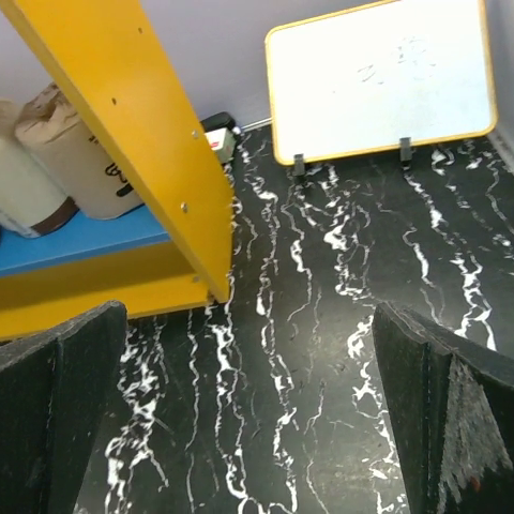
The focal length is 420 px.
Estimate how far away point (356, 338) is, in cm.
45.4
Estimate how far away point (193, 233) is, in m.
0.457
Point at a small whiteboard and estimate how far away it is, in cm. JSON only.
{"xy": [367, 77], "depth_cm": 58.3}
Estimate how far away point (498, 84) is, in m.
0.599
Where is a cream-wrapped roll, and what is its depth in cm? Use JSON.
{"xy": [50, 129], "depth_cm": 36.7}
